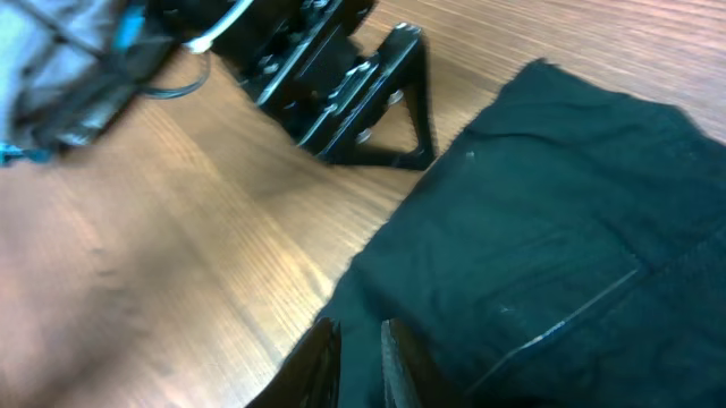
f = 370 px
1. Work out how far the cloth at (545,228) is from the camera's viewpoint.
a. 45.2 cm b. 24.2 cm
b
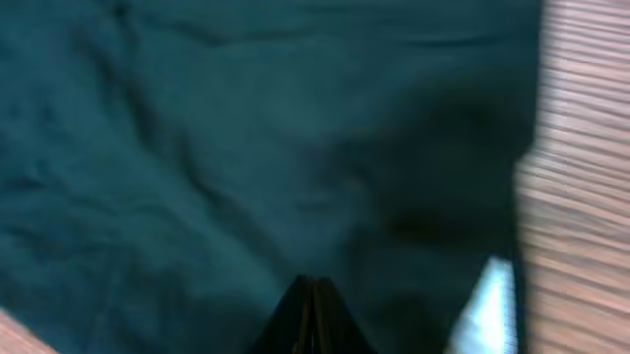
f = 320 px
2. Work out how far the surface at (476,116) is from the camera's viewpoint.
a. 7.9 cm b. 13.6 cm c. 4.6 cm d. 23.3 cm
b
